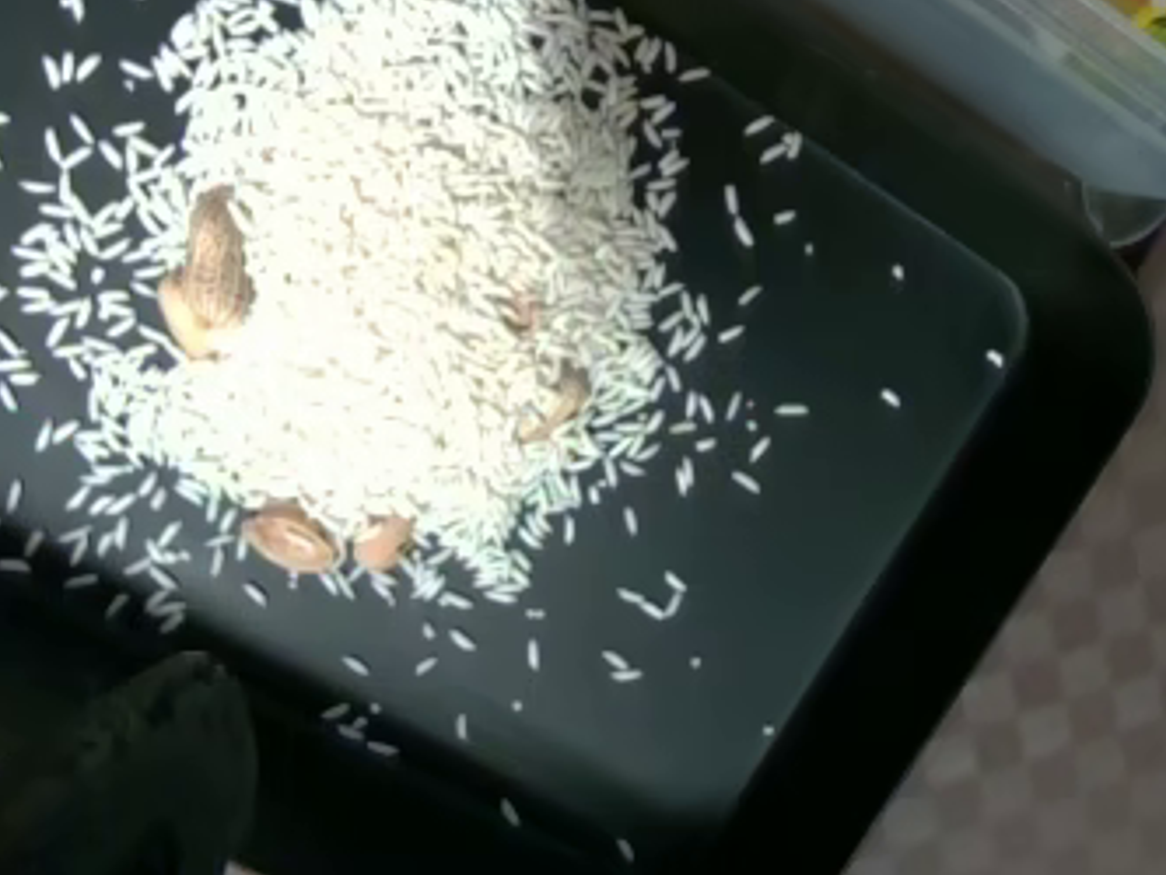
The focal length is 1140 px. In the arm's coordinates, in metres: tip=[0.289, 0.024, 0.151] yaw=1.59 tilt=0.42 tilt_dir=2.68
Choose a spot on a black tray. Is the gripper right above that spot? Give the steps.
Black tray: at (740, 803)
Going straight down, the gripper lands at: (601, 402)
Offset right in the image ≈ 0.033 m
Offset up in the image ≈ -0.097 m
Image right, in the arm's axes = (cos(yaw), sin(yaw)) = (cos(1.59), sin(1.59)) = (-0.019, 1.000)
Image up, in the arm's axes = (-sin(yaw), cos(yaw)) = (-1.000, -0.019)
Move = offset right × image right + offset up × image up = 0.033 × (-0.019, 1.000) + (-0.097) × (-1.000, -0.019) = (0.096, 0.035) m
New position = tip + move = (0.289, 0.024) + (0.096, 0.035) = (0.385, 0.059) m
Length of the move = √(0.096² + 0.035²) = 0.102 m
Lined up (within 0.02 m)? 0.102 ≥ 0.02, so no
